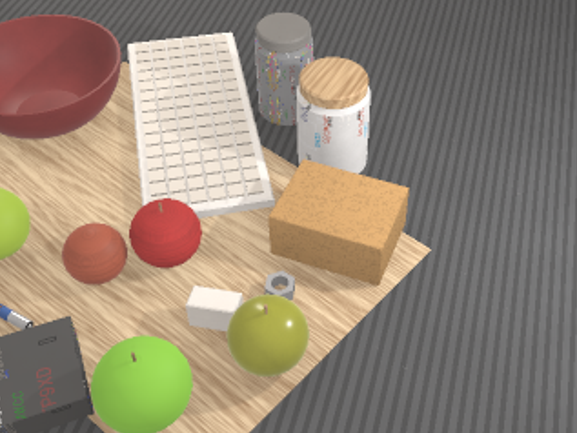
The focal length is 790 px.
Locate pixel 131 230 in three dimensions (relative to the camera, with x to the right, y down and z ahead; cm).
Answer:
(-14.2, 1.2, 74.5)

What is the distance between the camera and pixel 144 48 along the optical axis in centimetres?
98.5

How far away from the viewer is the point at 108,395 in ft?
2.01

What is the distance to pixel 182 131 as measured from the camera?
0.88m

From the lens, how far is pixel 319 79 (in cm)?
77.7

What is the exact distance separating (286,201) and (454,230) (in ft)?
0.58

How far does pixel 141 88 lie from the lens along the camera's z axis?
0.93 meters

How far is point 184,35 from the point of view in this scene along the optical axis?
103.2cm

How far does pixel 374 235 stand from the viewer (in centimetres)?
71.9

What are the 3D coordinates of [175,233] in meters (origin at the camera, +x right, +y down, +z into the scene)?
(-0.101, 0.015, 0.732)

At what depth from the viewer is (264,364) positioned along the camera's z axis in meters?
0.65

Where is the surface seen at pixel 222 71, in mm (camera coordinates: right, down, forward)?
(-77, -172, 950)

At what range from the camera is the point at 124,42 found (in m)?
1.02
